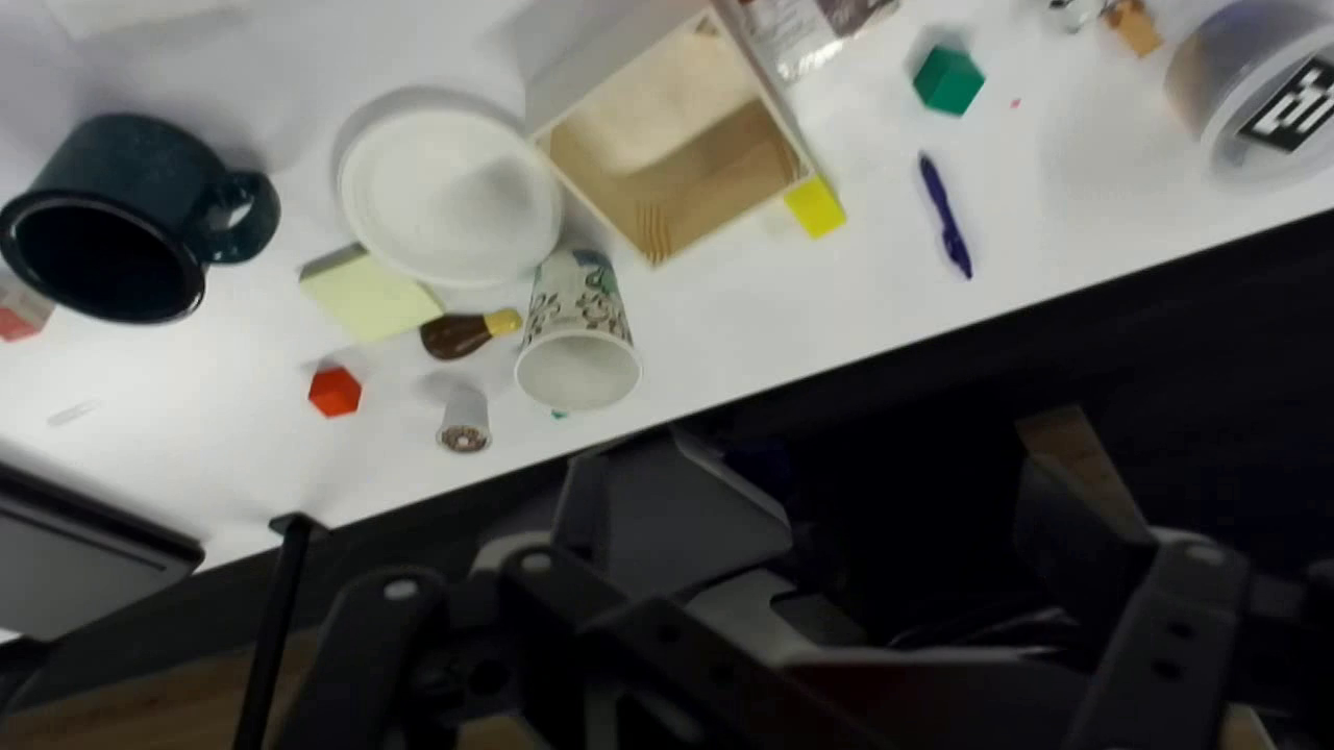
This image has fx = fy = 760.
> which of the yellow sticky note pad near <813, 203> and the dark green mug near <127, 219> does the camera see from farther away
yellow sticky note pad
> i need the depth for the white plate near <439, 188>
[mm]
530
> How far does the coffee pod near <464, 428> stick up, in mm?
58
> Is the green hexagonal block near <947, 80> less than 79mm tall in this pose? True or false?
True.
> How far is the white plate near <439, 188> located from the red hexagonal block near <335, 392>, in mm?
220
